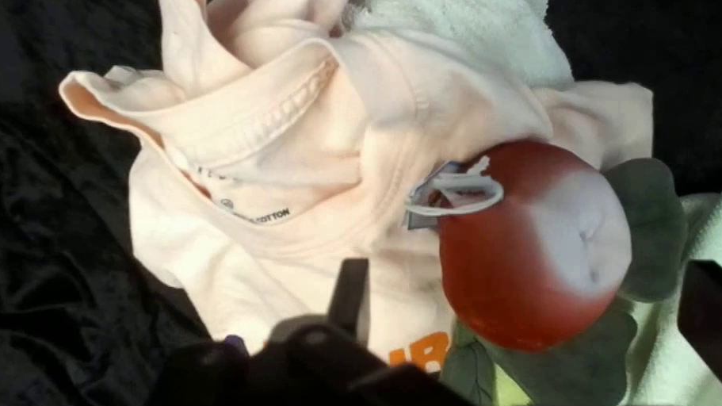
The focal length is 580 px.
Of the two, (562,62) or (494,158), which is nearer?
(494,158)

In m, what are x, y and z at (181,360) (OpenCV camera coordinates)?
(-0.032, 0.029, 0.110)

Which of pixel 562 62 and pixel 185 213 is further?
pixel 185 213

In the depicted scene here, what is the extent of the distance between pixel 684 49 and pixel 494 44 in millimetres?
111

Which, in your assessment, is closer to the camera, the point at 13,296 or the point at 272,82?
the point at 272,82

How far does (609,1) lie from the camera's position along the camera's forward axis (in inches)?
11.13

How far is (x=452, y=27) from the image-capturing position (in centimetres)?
25.8

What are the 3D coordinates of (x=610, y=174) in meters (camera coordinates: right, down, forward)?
(0.110, -0.012, 0.247)

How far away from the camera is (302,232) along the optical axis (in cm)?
23.7

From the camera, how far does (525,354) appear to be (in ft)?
0.854

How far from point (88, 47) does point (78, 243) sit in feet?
0.415

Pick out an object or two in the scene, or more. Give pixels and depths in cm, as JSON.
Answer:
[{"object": "peach shirt", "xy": [415, 109], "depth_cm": 19.8}]

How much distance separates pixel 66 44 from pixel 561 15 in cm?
28.2

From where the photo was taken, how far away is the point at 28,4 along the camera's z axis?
353mm

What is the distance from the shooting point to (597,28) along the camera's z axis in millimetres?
288

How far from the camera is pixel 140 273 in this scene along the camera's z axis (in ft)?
1.319

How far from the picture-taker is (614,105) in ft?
0.802

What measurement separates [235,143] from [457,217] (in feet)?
0.275
